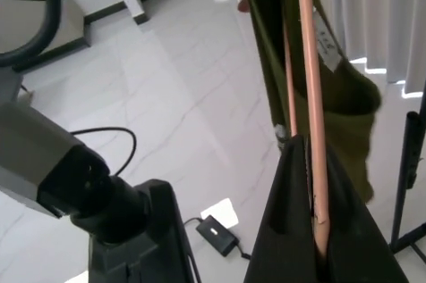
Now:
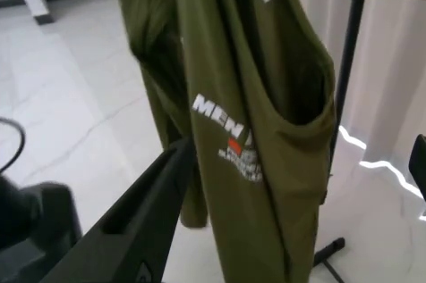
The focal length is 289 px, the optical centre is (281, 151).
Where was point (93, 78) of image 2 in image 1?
[182, 67]
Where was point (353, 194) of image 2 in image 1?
out of view
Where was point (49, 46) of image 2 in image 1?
[146, 43]
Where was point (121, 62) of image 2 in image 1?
[204, 50]
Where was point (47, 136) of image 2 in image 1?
[152, 124]
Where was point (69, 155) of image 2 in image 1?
[169, 140]
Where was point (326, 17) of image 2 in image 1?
out of view
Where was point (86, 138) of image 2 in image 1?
[181, 124]
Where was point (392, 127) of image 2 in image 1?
out of view
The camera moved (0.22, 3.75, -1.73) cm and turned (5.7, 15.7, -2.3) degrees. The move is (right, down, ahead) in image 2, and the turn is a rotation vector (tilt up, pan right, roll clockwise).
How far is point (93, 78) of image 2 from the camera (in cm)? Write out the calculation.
Same point in image 1: (182, 67)
Lens distortion: small
Corrected for the turn = (182, 67) rotated by (-5.7, -15.7, 2.3) degrees = (89, 82)
Parallax in x = 89 - 93 = -4 px, too small to triangulate
Depth by eye ≈ 205.3 cm
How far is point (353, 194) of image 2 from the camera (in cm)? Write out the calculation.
Same point in image 1: out of view, so can't triangulate
Depth by eye ≈ 143.6 cm
